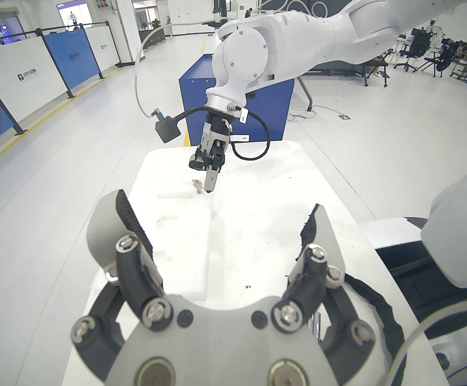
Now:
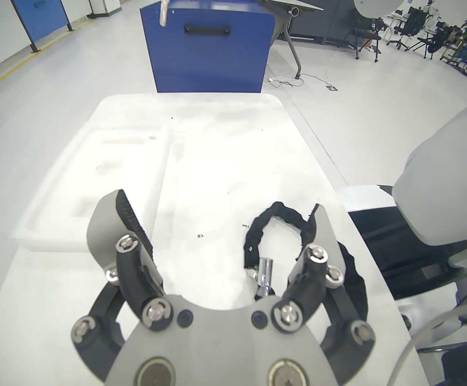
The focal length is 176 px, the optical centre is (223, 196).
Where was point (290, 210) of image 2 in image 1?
hidden
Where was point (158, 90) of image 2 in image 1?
[192, 144]
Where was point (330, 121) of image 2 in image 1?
[346, 149]
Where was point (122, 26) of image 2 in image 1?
[147, 73]
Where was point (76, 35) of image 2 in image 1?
[107, 82]
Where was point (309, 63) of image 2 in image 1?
[319, 95]
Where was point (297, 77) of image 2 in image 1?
[309, 110]
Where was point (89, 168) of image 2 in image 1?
[148, 223]
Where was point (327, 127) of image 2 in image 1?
[344, 155]
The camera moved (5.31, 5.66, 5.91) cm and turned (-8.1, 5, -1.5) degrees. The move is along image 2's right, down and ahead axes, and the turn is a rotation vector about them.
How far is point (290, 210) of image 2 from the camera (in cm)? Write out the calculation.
In image 1: hidden, so can't triangulate
Estimated depth ≈ 30.0 cm
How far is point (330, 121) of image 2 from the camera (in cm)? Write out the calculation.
In image 1: (346, 149)
Lens distortion: small
With the camera's turn undone = (346, 149) rotated by (8.1, -5, 1.5) degrees = (331, 128)
Parallax in y = 128 - 121 = 7 px, too small to triangulate
Estimated depth ≈ 174.9 cm
